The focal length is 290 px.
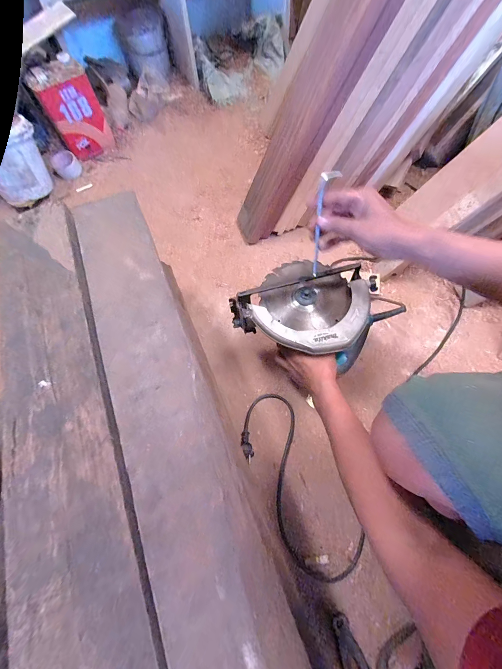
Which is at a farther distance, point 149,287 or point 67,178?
point 67,178

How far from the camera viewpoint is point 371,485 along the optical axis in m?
0.332

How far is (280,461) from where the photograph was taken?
0.625 m

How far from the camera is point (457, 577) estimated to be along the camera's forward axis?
248mm

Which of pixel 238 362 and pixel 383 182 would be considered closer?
pixel 238 362

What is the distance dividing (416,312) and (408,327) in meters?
0.058

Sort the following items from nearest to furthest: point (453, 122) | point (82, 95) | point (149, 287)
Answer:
point (149, 287), point (453, 122), point (82, 95)

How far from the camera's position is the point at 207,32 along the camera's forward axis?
1.417m

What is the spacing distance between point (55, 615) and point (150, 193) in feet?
3.672

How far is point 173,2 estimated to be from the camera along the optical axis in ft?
3.815

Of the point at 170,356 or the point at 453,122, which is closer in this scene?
the point at 170,356

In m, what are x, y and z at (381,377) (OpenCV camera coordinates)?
(0.315, 0.105, 0.698)

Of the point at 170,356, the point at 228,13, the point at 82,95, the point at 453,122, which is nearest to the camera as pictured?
the point at 170,356

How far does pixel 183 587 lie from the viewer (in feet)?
0.891

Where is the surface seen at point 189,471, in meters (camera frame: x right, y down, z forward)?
(-0.068, 0.152, 0.318)

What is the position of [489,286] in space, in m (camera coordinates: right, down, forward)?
(0.310, -0.062, 0.374)

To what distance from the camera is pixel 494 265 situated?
36.1cm

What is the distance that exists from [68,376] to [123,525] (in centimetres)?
19.5

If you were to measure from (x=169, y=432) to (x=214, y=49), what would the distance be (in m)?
1.904

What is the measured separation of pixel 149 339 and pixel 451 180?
30.74 inches

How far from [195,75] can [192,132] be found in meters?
0.330

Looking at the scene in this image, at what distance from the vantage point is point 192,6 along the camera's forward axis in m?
1.339

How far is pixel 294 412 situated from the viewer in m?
0.667
